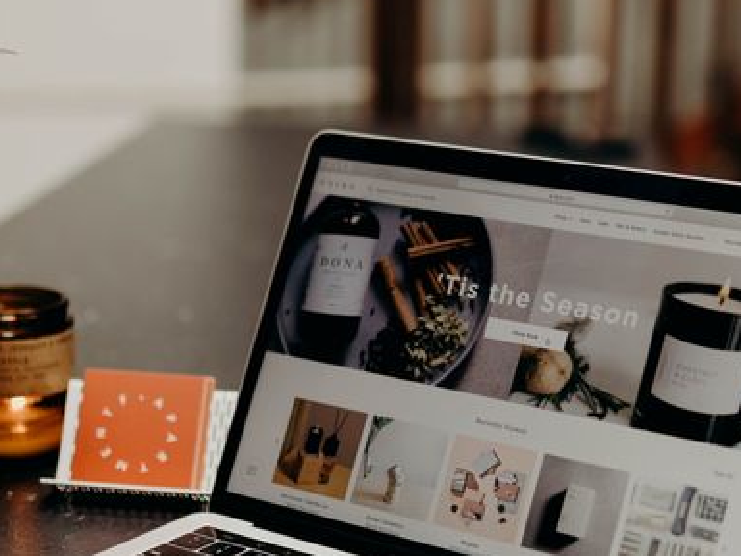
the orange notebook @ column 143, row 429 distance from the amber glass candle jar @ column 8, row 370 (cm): 7.8
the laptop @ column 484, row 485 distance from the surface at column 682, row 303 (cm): 11.6
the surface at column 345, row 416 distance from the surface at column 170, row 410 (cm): 11.9
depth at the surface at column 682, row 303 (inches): 36.1
